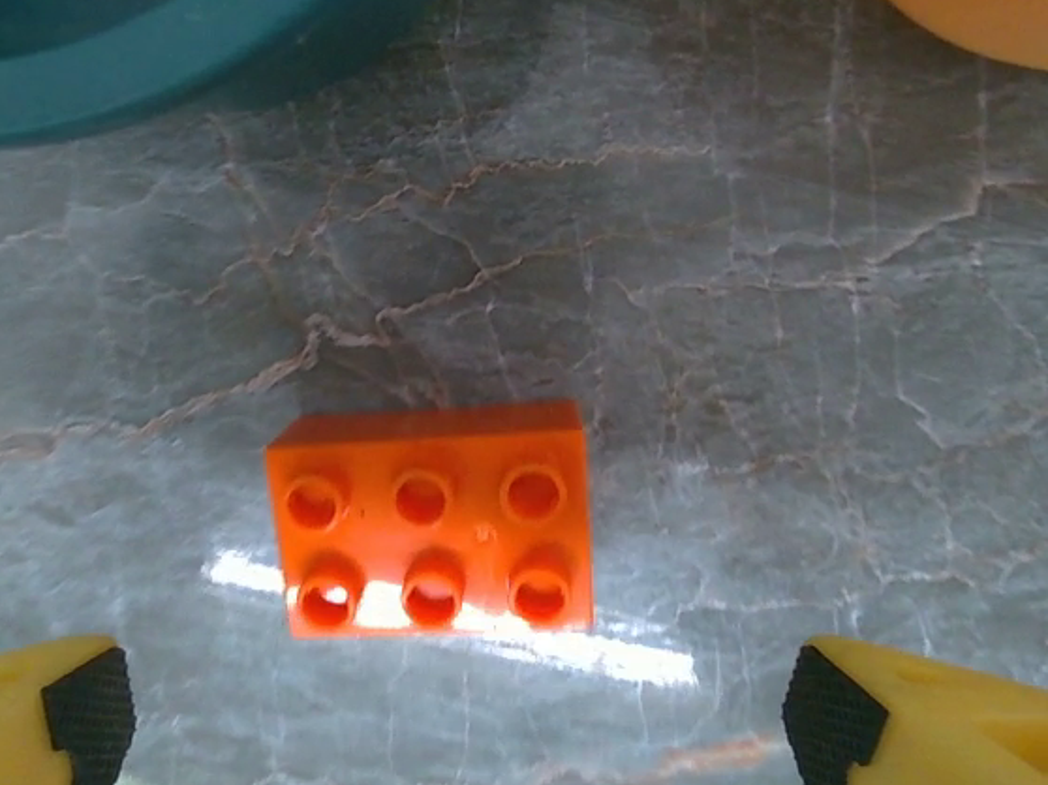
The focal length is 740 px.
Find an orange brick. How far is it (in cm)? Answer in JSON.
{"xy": [432, 521], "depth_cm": 10.7}
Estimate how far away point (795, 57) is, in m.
0.108
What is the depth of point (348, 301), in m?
0.122
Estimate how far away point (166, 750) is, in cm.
14.6
